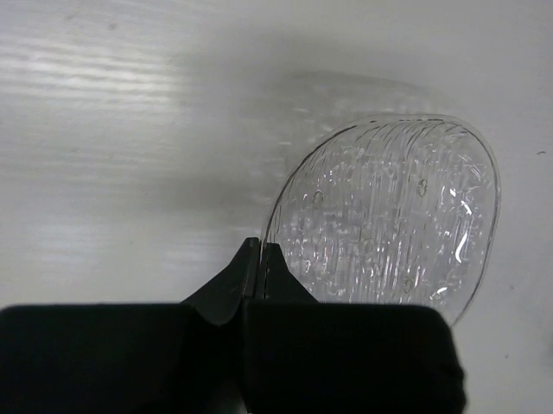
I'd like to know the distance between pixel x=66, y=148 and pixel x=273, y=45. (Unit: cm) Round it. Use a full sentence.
Measured point to point, pixel x=66, y=148 and pixel x=273, y=45 are 10 cm apart.

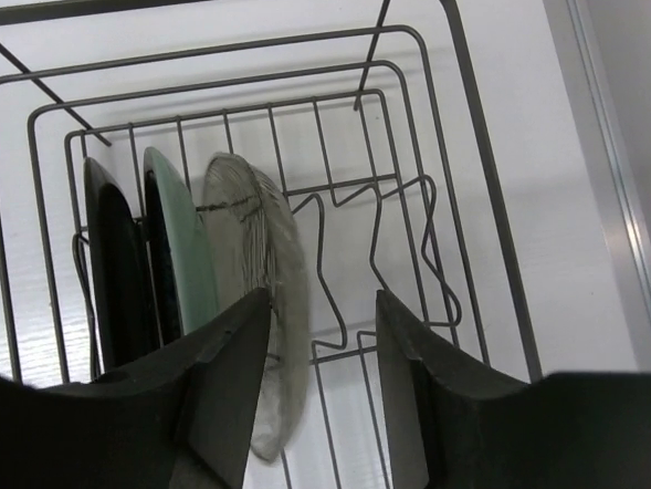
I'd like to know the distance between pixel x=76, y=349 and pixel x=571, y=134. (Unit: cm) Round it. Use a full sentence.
Measured point to point, pixel x=76, y=349 and pixel x=571, y=134 are 39 cm apart.

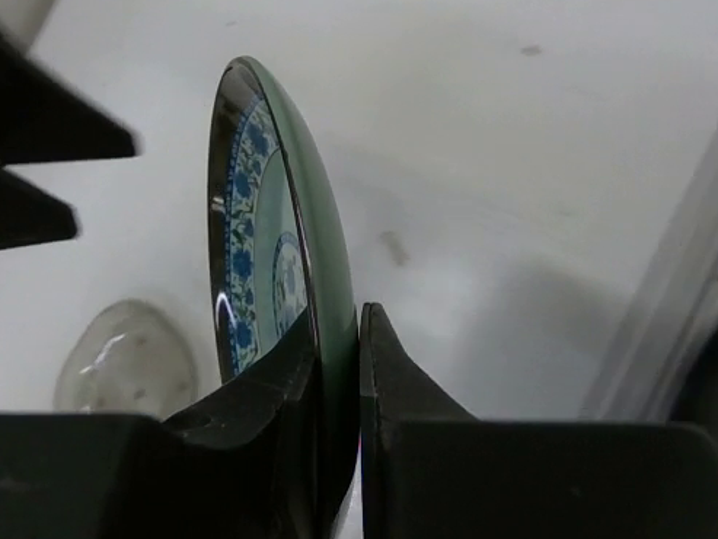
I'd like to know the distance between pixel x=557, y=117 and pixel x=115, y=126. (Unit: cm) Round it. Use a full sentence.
Measured point to point, pixel x=557, y=117 and pixel x=115, y=126 are 27 cm apart.

